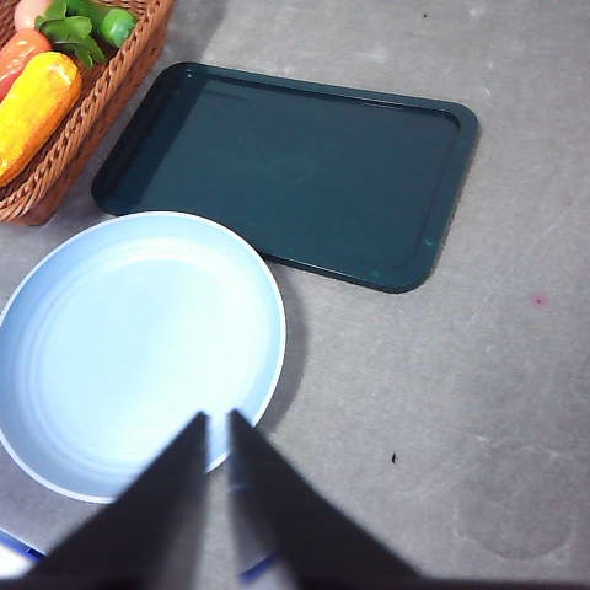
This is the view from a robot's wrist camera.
<question>If the left half of the photo were blacked out, could you still see the plate at pixel (x=148, y=325)?</question>
<answer>No</answer>
<question>If you had to point to where the corn isn't, would you point left or right of centre?</question>
<answer>Right</answer>
